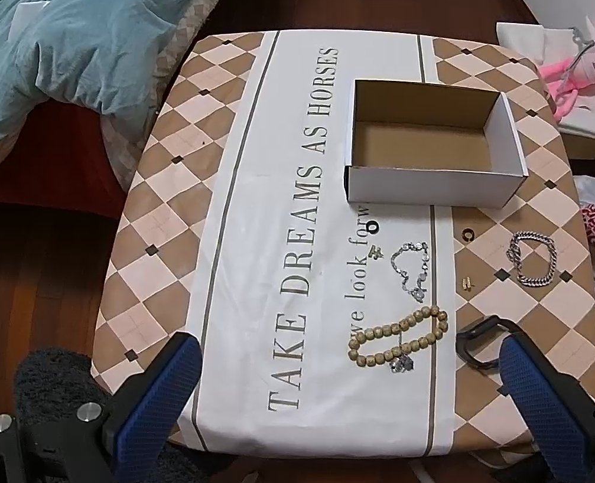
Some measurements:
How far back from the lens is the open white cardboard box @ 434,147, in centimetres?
39.6 centimetres
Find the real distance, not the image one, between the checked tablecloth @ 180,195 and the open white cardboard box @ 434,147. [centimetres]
30.5 centimetres
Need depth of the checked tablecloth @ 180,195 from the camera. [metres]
0.413 metres
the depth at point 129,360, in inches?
13.6 inches
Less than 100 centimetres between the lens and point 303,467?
yes
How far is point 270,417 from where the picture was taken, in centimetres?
31.0 centimetres
